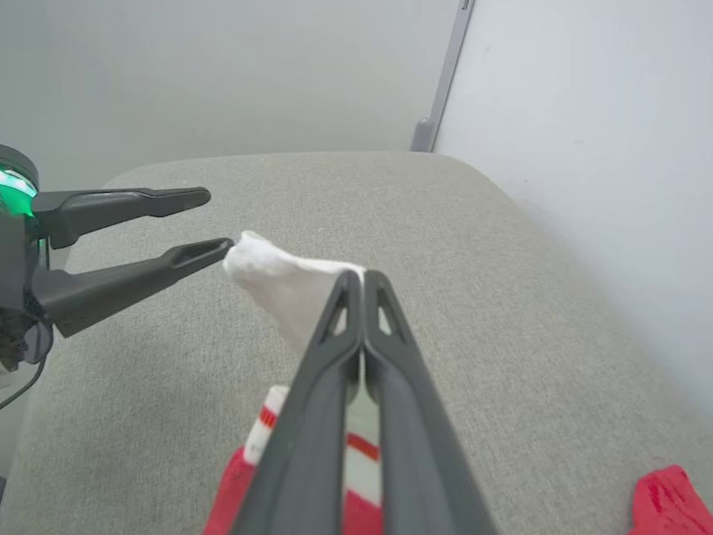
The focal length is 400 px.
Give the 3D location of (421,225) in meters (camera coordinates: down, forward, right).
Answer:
(-0.047, 0.448, 0.073)

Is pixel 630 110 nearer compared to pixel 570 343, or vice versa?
pixel 570 343

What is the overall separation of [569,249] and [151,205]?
2.005 ft

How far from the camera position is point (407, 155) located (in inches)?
23.76

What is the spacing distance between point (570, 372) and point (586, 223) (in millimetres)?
353

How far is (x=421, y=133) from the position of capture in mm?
1008

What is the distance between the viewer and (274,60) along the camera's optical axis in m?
0.80

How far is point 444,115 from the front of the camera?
3.193 feet

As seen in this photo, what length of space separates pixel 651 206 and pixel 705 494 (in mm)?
353

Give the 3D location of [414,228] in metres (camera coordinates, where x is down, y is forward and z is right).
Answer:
(-0.043, 0.441, 0.065)

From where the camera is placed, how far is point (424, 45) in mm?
844

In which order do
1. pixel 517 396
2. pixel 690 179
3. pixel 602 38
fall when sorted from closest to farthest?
1. pixel 517 396
2. pixel 690 179
3. pixel 602 38

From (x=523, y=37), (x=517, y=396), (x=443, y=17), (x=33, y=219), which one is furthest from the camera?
(x=443, y=17)

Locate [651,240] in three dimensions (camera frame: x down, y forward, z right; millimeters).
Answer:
(-35, 501, 378)

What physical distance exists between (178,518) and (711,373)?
0.55m

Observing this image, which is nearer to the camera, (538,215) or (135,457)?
(135,457)

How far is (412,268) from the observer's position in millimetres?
392

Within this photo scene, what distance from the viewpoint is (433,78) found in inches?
35.70

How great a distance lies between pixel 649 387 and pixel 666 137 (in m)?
0.32

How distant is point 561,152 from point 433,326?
17.90 inches

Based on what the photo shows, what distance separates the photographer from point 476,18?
804mm

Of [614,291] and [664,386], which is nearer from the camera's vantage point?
[664,386]

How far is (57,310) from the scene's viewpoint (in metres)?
0.17
